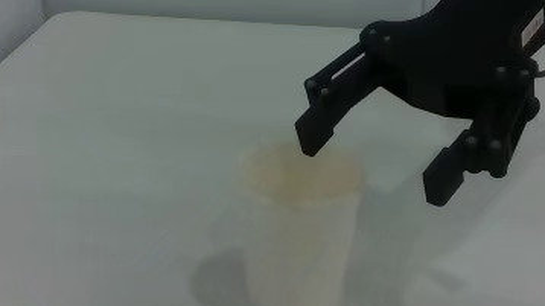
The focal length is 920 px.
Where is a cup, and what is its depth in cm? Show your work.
Pixel: (300, 235)
Endpoints: (247, 231), (355, 231)
Span in pixels = 355 - 247 = 108 px
Real span ≈ 5.8 cm
Distance = focal length * real span / span in pixels = 920 * 5.8 / 108 = 49.4 cm
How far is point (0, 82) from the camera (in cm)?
80.8
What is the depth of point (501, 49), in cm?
41.7
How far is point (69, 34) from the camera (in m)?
0.920
